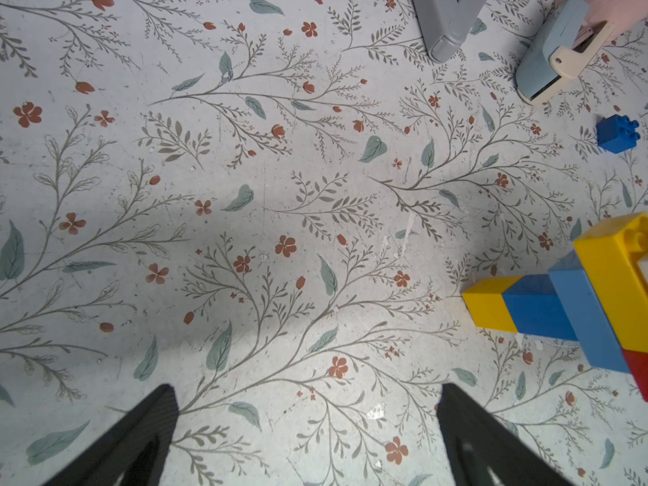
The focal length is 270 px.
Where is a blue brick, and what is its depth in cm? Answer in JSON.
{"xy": [617, 135], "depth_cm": 32.5}
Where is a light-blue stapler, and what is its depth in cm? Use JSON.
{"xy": [553, 65], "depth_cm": 28.5}
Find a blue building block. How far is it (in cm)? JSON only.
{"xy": [577, 294], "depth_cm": 16.3}
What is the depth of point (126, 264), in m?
0.186
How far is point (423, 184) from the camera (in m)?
0.262
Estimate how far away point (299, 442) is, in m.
0.192
